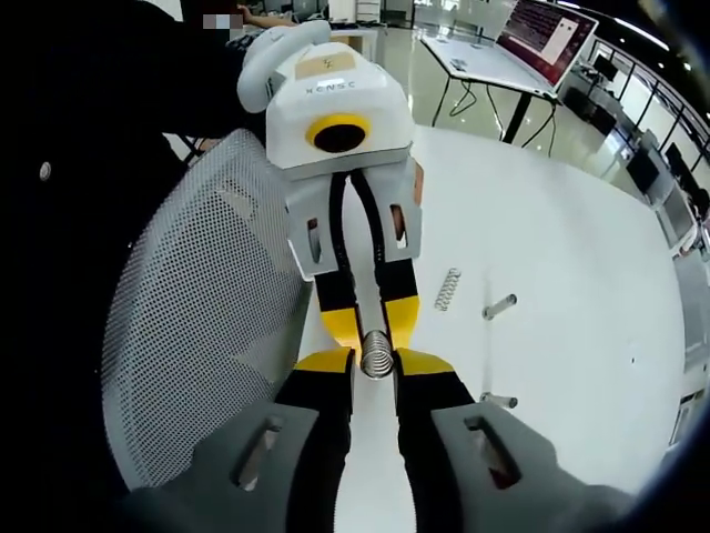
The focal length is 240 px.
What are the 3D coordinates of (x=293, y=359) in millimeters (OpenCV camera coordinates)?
(-90, 133, 270)

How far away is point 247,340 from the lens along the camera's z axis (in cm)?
21.7

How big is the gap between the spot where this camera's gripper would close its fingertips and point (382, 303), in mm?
37

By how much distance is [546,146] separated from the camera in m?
1.51

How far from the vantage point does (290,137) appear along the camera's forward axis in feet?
0.29

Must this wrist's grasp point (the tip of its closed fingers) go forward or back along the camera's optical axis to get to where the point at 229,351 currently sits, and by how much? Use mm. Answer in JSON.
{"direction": "forward", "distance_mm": 70}

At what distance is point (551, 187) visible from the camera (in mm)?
383

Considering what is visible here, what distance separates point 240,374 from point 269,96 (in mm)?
248

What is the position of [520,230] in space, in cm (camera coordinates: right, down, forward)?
(25.9, -4.1, 32.5)

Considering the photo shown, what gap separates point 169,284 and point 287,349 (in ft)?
0.54

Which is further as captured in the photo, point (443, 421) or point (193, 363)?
point (193, 363)

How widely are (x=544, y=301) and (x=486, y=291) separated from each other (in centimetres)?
10.5

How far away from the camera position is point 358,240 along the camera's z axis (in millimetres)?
311

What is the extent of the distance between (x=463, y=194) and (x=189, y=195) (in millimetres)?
377

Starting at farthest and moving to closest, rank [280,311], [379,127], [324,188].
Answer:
[280,311] → [324,188] → [379,127]

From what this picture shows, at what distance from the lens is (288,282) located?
0.27 metres

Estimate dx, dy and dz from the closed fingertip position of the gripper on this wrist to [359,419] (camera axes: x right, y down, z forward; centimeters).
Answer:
(-0.8, 10.7, 7.4)

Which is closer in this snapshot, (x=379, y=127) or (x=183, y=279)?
(x=379, y=127)

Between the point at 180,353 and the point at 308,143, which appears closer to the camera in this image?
the point at 308,143

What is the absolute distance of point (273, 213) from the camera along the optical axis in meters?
0.25

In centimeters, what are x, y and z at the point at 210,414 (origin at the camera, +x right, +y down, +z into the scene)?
(-15.4, 16.0, 15.7)

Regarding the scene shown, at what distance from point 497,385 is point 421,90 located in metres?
2.33

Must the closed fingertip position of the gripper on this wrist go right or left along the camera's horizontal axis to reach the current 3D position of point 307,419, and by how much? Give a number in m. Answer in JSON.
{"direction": "left", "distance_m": 0.021}

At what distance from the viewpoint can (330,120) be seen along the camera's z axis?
0.259ft

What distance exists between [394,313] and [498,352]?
0.19 meters

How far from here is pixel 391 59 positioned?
177.7 centimetres

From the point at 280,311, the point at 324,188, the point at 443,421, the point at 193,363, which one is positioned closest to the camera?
the point at 443,421
